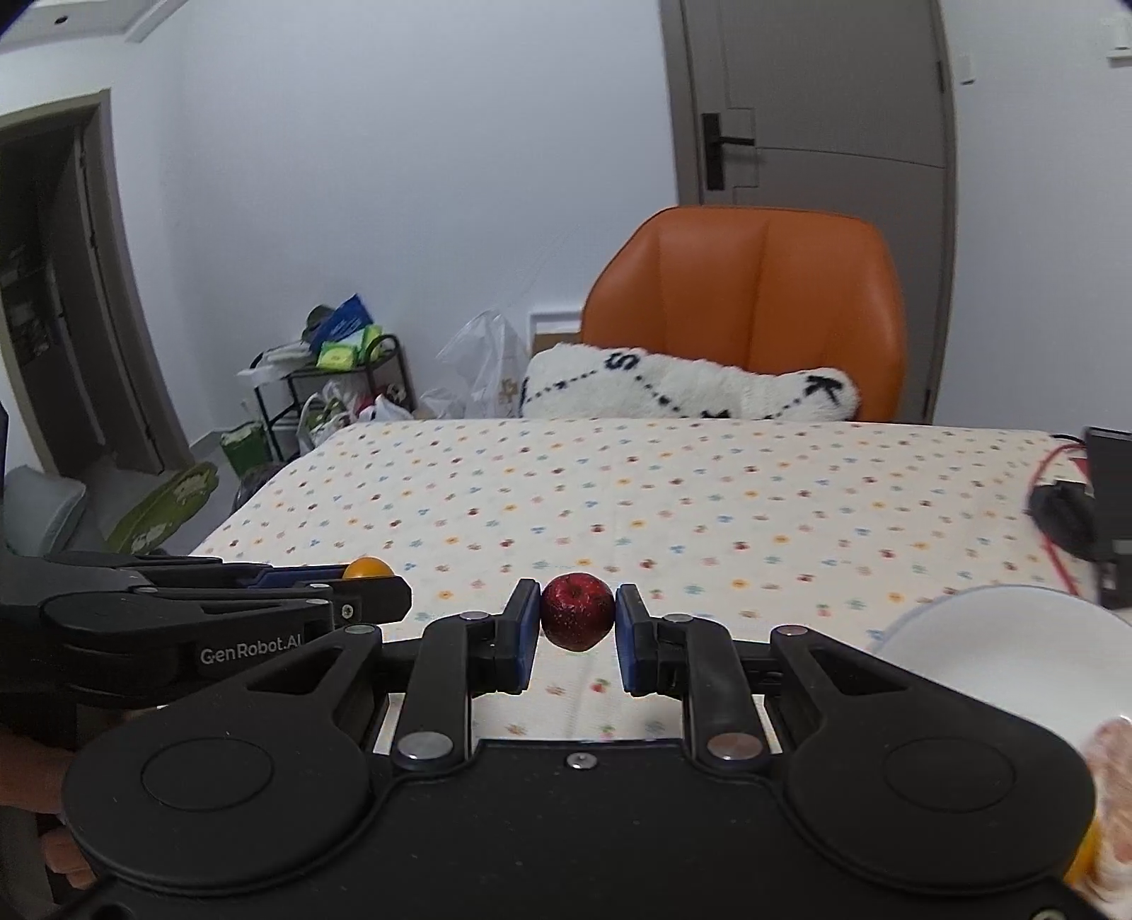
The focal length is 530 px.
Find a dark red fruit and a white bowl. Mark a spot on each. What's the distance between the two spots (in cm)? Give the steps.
Dark red fruit: pixel (576, 611), depth ≈ 13.0 cm
White bowl: pixel (990, 637), depth ≈ 17.7 cm
Gap in the image plane ≈ 18.9 cm
Depth gap = 17.7 − 13.0 = 4.7 cm
Straight-line distance = √(gap in the image plane² + depth gap²) = √(18.9² + 4.7²) = 19.5 cm
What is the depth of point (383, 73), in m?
1.314
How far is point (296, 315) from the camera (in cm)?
186.1
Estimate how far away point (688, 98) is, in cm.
121.9
